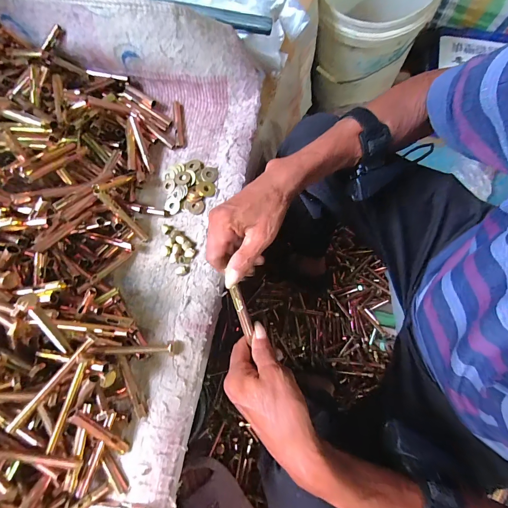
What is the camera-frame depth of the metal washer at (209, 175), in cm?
43.0
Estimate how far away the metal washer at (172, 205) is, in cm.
42.1
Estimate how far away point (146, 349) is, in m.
0.335
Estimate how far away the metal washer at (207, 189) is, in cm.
41.9
